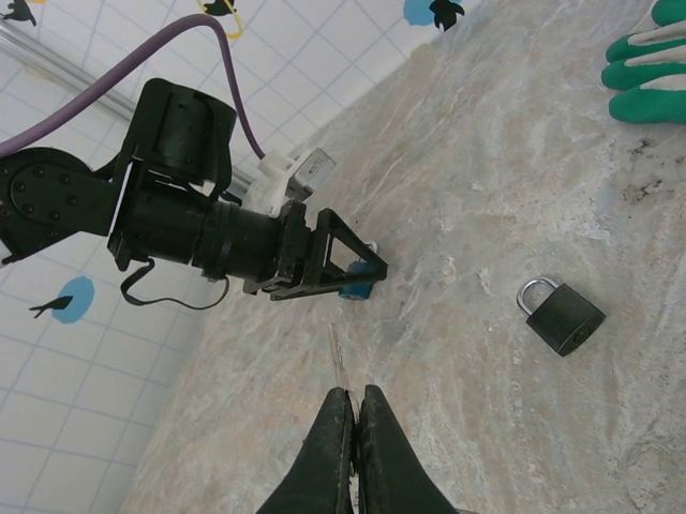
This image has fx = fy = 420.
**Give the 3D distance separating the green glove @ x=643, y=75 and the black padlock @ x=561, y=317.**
~6 inches

